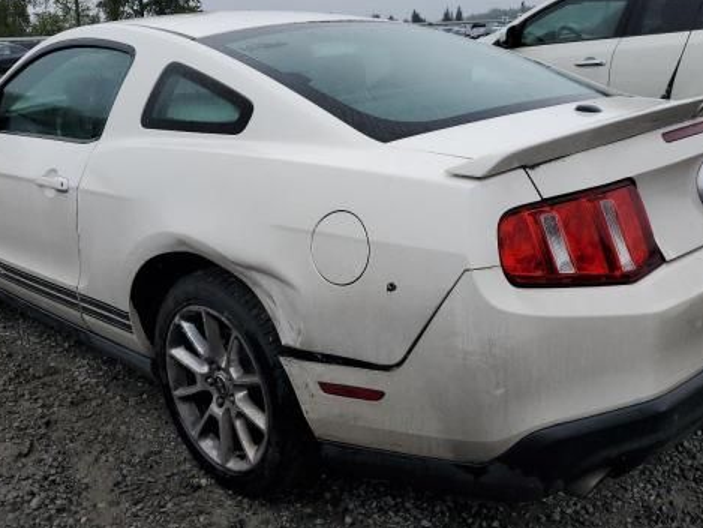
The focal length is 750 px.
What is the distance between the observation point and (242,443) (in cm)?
222

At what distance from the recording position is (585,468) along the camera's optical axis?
1.69m

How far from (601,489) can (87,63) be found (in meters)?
2.36

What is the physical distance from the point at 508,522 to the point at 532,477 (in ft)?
1.67

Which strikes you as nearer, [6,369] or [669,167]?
[669,167]

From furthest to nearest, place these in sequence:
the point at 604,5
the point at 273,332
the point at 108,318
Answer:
the point at 604,5, the point at 108,318, the point at 273,332

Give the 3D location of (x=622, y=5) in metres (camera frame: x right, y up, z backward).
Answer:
(2.00, 1.91, -5.51)

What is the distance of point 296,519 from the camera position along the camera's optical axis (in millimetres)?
2183

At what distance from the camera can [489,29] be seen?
58.3 ft

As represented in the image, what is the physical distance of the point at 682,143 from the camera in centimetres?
193

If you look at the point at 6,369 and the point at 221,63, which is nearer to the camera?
the point at 221,63

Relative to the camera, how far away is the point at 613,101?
238 cm

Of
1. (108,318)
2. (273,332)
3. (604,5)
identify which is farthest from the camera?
(604,5)

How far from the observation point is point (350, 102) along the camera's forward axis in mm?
2116

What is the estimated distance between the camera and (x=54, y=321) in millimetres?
3025

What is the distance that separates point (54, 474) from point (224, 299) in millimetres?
916

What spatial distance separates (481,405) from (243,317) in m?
0.72

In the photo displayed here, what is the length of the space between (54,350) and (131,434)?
37.4 inches

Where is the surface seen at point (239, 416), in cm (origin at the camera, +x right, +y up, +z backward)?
(-33, -45, -221)

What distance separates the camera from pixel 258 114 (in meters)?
2.14

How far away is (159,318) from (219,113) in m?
0.67

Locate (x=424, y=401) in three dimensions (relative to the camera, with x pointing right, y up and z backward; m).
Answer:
(0.17, -0.32, -1.73)
